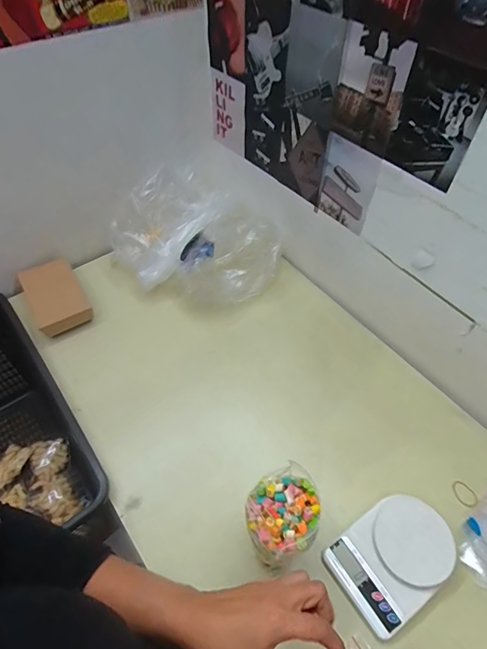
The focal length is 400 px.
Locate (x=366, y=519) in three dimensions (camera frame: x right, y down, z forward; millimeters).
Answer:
(192, 303, 617)

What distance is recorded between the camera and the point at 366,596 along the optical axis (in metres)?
0.566

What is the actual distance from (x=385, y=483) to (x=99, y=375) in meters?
0.579

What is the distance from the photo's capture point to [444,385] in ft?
2.536

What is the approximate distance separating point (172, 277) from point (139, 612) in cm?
64.1

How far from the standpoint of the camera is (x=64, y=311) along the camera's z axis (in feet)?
3.085

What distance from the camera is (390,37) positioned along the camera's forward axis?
0.528m

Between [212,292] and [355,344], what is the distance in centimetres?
32.8

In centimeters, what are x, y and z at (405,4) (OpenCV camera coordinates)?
(20.3, -39.9, 49.6)

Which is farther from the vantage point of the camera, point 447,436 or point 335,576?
point 447,436

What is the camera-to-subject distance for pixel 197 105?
0.937 metres

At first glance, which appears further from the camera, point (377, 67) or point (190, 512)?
point (190, 512)

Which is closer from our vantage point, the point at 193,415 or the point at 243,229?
the point at 193,415

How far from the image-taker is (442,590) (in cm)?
57.7

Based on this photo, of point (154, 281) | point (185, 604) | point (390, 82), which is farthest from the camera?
point (154, 281)

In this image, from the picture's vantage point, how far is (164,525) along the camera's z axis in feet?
2.086

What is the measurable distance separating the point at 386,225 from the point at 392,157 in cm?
12.2

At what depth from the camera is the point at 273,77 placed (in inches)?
29.25

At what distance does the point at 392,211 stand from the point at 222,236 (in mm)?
371

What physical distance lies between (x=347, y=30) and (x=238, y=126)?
37.6 cm

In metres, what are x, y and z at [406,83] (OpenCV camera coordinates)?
(0.226, -0.333, 0.548)

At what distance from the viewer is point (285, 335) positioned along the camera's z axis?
0.862m

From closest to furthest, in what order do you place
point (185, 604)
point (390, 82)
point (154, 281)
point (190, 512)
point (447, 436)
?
1. point (185, 604)
2. point (390, 82)
3. point (190, 512)
4. point (447, 436)
5. point (154, 281)
